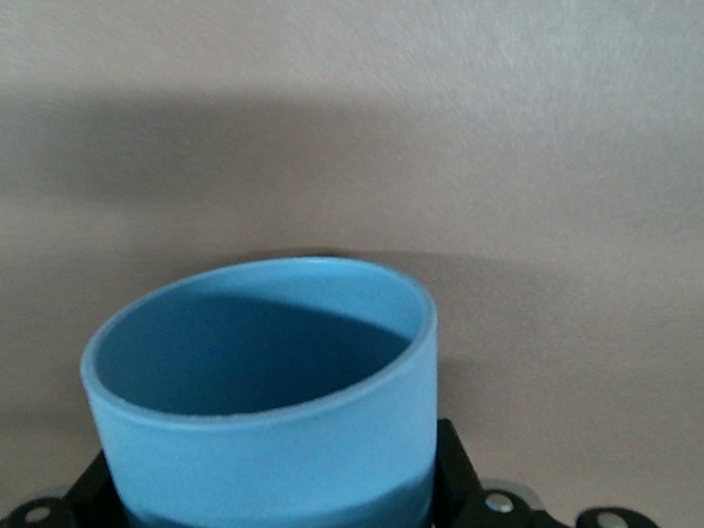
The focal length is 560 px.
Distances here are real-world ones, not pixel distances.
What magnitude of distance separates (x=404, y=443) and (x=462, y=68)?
0.098 metres

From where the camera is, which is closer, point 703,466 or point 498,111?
point 498,111

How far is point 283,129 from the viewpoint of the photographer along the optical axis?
154 millimetres

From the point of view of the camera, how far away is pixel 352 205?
16.1cm

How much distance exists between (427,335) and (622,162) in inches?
3.32

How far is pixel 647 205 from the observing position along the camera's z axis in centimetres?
16.2

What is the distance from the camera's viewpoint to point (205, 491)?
4.03 inches

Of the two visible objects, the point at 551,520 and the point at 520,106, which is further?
the point at 520,106

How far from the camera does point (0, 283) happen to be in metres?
0.168

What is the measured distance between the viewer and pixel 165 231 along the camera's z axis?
0.163 metres

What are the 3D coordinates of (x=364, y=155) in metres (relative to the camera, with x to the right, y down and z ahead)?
(0.003, -0.031, 0.157)

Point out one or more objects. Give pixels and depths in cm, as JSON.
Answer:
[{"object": "cup", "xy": [263, 423], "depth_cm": 9.8}]

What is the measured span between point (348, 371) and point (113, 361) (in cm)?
6.6

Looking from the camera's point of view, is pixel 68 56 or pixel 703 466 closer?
pixel 68 56

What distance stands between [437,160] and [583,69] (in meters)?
0.045

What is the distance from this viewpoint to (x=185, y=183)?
15.9cm

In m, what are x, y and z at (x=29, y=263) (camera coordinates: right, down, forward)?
(-0.099, 0.000, 0.166)

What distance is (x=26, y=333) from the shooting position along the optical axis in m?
0.173
